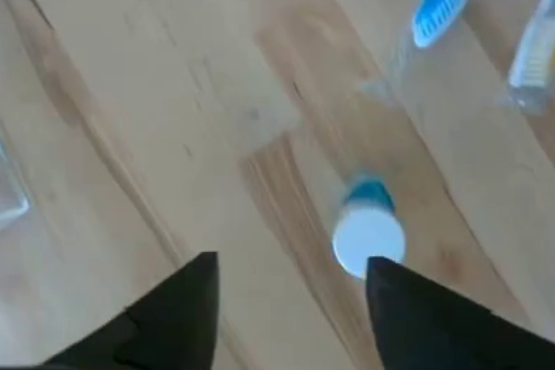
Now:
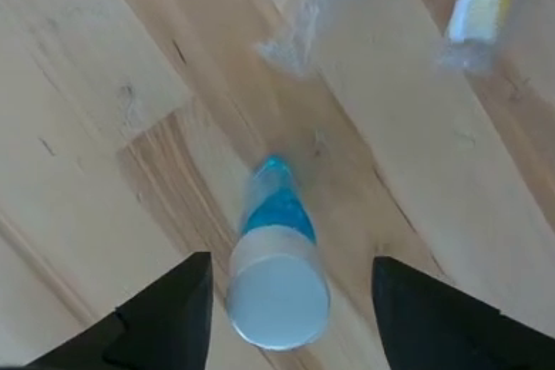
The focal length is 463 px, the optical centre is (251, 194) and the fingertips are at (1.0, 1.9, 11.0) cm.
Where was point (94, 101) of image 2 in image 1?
[228, 120]
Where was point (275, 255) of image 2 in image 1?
[367, 209]
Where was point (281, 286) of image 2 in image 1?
[370, 225]
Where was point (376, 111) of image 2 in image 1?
[447, 140]
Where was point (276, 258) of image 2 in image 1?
[368, 210]
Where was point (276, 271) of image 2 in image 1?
[368, 216]
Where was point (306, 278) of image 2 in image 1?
[389, 223]
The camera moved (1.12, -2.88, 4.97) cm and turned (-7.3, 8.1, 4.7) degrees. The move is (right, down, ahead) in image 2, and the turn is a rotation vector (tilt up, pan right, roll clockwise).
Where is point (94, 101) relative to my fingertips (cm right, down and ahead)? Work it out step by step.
Same point in image 1: (228, 120)
Lens distortion: small
Without the rotation = (228, 120) rotated by (7.3, -8.1, -4.7) degrees = (151, 61)
Shift in x = 151 - 94 = 57 px
Pixels from centre = 151 - 251 = -100 px
Depth = (focal length * move right - pixels from centre * move ahead) / shift = (463 * 1.12 - (-100) * 4.97) / 57 = (518.56 - (-497)) / 57 = 1015.56 / 57 = 17.8 cm
Right of the camera = (x - centre x) * depth / focal length = (94 - 251) * 17.8 / 463 = -6.0 cm
Down from the camera = (y - centre y) * depth / focal length = (101 - 194) * 17.8 / 463 = -3.6 cm
Offset = (right, down, depth) - fingertips = (-6.0, -3.6, 17.8) - (1.0, 1.9, 11.0) = (-7.0, -5.5, 6.8) cm
Between the fingers? no
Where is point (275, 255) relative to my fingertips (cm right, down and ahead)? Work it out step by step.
Same point in image 1: (367, 209)
Lens distortion: small
Without the rotation = (367, 209) rotated by (7.3, -8.1, -4.7) degrees = (298, 143)
Shift in y = 143 - 255 = -112 px
Pixels from centre = 143 - 194 = -51 px
Depth = (focal length * move down - pixels from centre * move ahead) / shift = (463 * (-2.88) - (-51) * 4.97) / (-112) = (-1333.44 - (-253.47)) / (-112) = -1079.97 / (-112) = 9.6 cm
Right of the camera = (x - centre x) * depth / focal length = (275 - 251) * 9.6 / 463 = 0.5 cm
Down from the camera = (y - centre y) * depth / focal length = (255 - 194) * 9.6 / 463 = 1.3 cm
Offset = (right, down, depth) - fingertips = (0.5, 1.3, 9.6) - (1.0, 1.9, 11.0) = (-0.5, -0.6, -1.4) cm
Between the fingers? maybe
